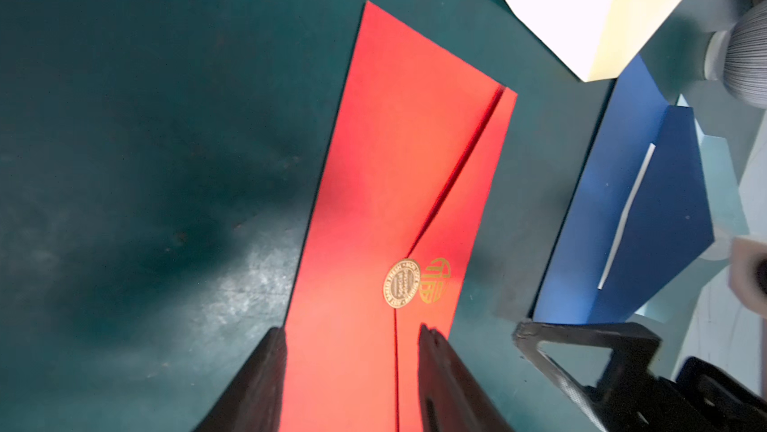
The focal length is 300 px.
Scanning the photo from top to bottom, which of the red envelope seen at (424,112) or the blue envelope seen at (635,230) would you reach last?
The blue envelope
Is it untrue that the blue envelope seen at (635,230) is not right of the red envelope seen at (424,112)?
Yes
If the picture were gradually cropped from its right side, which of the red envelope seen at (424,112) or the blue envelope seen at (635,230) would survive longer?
The red envelope
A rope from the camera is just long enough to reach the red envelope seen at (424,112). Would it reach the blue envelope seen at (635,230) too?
No
